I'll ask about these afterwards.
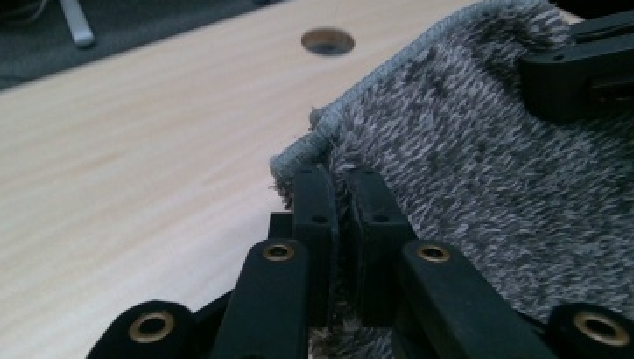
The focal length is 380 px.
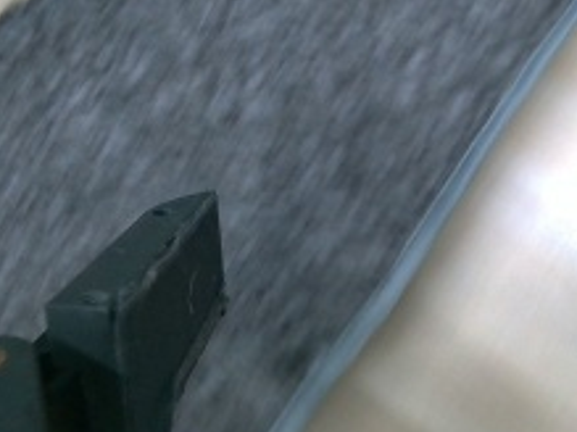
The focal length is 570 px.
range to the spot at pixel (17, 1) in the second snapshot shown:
0.205 m.
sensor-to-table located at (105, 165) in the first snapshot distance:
0.244 m.
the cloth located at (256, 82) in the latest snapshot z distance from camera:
0.169 m.
